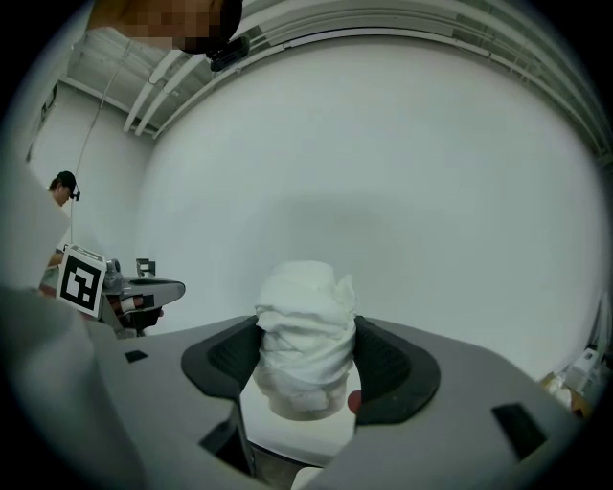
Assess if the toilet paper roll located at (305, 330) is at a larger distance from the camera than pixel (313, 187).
no
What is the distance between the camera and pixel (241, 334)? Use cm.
7.8
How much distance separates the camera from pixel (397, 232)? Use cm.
31.0
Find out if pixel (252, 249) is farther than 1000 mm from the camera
no
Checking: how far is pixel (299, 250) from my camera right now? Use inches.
15.0
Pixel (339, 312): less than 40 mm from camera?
no
